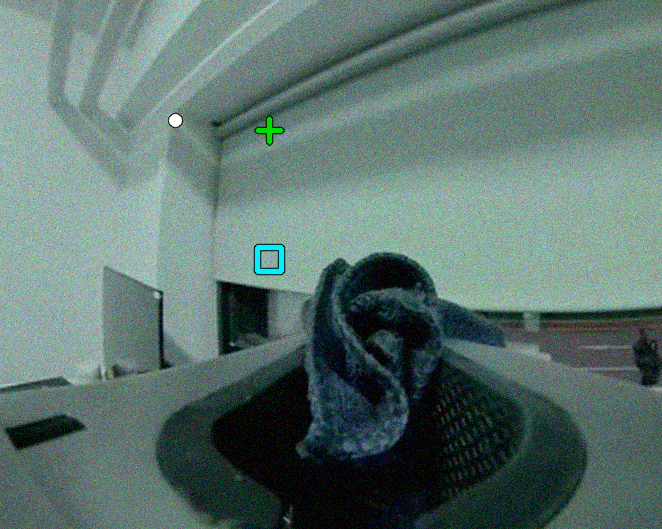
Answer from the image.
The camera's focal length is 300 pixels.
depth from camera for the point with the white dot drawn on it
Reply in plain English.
It's roughly 105.2 cm from the lens.

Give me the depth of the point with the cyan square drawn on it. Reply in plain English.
Depth: 94.4 cm.

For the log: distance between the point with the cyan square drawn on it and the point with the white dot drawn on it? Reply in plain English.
Estimated: 69.5 cm.

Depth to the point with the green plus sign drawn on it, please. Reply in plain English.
Approximately 94.9 cm.

